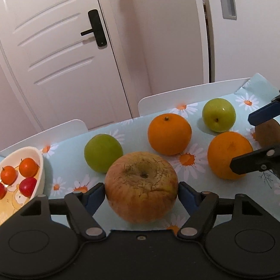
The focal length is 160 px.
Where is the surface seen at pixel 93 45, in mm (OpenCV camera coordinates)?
(-306, -627, 900)

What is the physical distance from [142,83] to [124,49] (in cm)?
29.5

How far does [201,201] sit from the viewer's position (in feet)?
0.321

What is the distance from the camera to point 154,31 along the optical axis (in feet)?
1.920

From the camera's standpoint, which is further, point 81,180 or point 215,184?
point 81,180

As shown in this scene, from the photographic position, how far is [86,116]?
1226mm

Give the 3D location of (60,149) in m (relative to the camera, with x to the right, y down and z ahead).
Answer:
(-0.154, 0.016, 0.285)

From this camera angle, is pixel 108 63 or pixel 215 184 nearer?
pixel 215 184

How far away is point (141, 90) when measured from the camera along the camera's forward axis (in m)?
1.183

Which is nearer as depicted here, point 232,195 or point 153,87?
point 232,195

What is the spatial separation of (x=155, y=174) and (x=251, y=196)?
123 mm

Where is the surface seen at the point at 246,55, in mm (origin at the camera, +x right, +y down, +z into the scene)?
(284, -235, 319)

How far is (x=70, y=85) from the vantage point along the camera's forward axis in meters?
1.039

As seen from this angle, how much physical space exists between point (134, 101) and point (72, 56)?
589 mm

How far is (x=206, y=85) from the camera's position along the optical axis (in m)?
0.285

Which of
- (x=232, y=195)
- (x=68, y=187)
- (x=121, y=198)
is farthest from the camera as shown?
(x=68, y=187)

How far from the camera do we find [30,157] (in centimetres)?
25.9

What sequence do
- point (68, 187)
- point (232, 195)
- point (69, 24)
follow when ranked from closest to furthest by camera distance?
point (232, 195), point (68, 187), point (69, 24)

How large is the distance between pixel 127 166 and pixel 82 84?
3.574 ft

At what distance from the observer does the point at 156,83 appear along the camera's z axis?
924mm

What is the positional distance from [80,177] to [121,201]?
5.06 inches

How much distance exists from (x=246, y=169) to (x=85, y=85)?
1.148 m

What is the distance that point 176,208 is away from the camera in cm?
16.1
